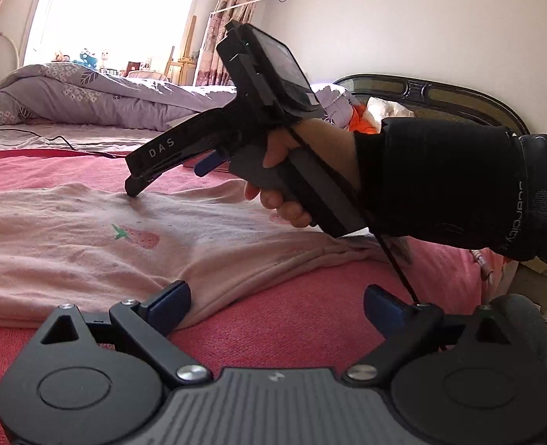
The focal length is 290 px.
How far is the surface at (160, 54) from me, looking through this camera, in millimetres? The camera is 2181 millimetres from the surface at (160, 54).
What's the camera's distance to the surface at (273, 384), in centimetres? I'd estimate 5.8 centimetres.
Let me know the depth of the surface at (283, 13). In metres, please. I'd estimate 2.192 metres.
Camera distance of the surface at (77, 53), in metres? Around 2.109 metres.
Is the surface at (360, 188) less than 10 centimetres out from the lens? no
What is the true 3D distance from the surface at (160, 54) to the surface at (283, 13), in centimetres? The distance is about 119.7 centimetres.
